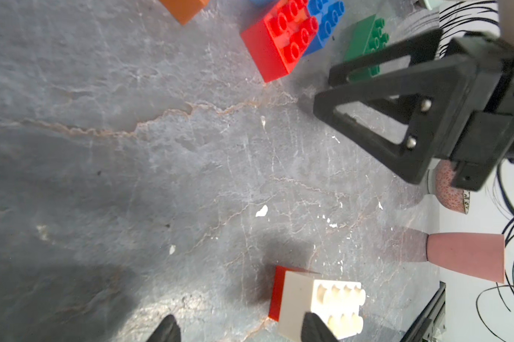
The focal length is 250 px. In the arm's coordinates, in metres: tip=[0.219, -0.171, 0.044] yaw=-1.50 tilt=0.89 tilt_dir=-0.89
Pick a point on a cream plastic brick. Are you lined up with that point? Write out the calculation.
Cream plastic brick: at (333, 299)
Spot straight below the gripper: (186, 292)
Offset right in the picture: about 0.068 m
Offset up in the picture: about -0.013 m
Picture right, in the arm's axes = (cos(yaw), sin(yaw)) = (cos(-1.50), sin(-1.50)) = (0.071, -0.997)
Picture up, in the arm's axes = (-sin(yaw), cos(yaw)) = (0.997, 0.071)
Move = offset right * picture right + offset up * picture up = 0.068 * (0.071, -0.997) + (-0.013) * (0.997, 0.071) = (-0.008, -0.069) m
New position = tip + move = (0.219, -0.171) + (-0.008, -0.069) = (0.211, -0.240) m
Distance to move = sqrt((-0.008)^2 + (-0.069)^2) = 0.069 m
Lined up (within 0.02 m)? 0.069 >= 0.02, so no
